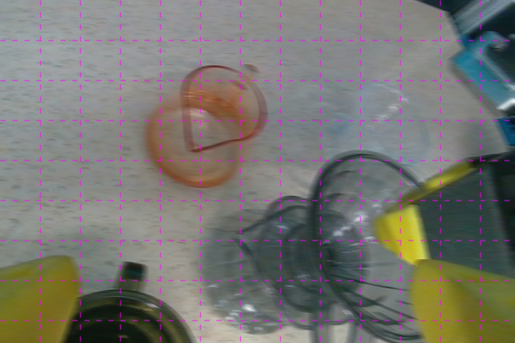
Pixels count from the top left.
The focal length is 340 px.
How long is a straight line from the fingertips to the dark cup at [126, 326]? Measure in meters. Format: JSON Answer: {"answer_m": 0.164}
